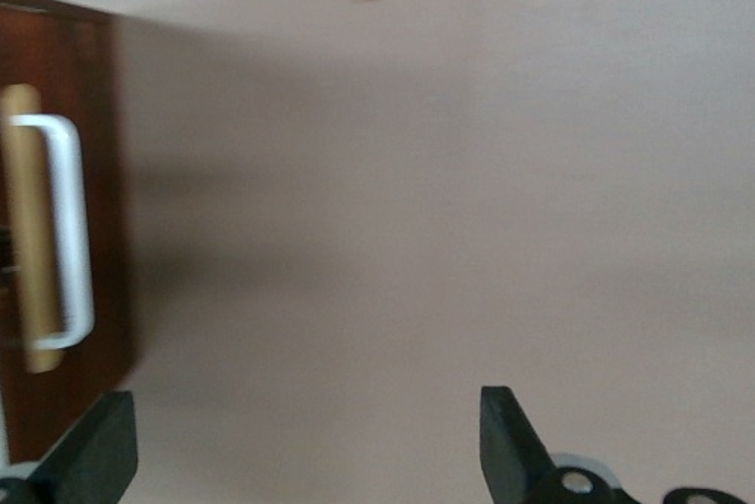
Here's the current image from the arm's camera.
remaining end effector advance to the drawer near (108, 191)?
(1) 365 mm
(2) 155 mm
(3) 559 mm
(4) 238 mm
(1)
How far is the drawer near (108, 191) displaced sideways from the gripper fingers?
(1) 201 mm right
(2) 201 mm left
(2)
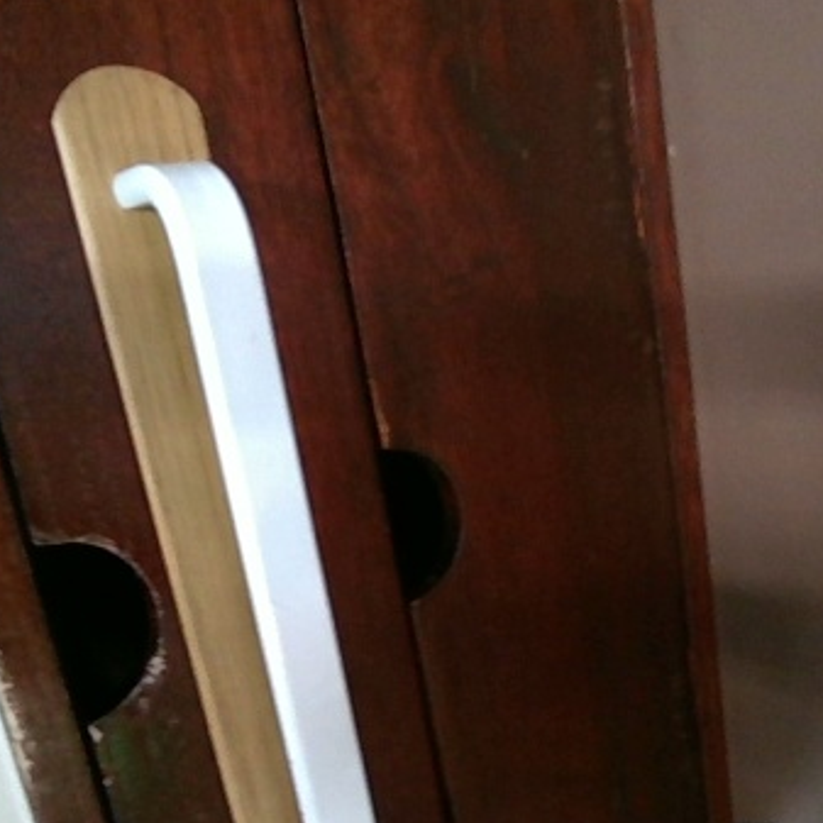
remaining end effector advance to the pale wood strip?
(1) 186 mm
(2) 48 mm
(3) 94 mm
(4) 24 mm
(2)
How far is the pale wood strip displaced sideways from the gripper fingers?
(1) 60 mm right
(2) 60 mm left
(2)
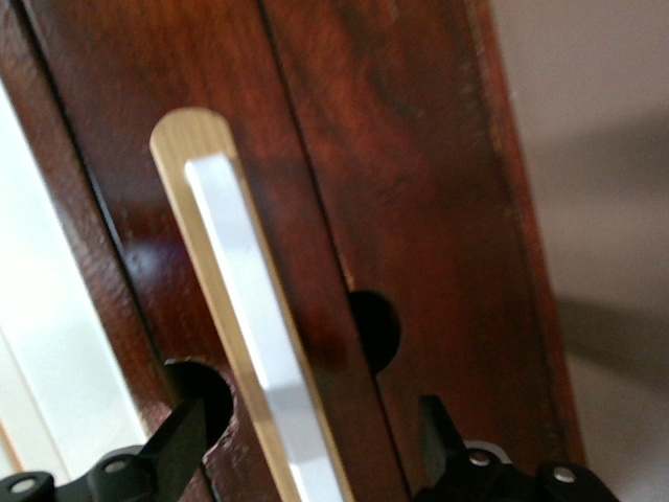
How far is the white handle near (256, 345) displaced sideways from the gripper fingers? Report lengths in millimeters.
15 mm left.
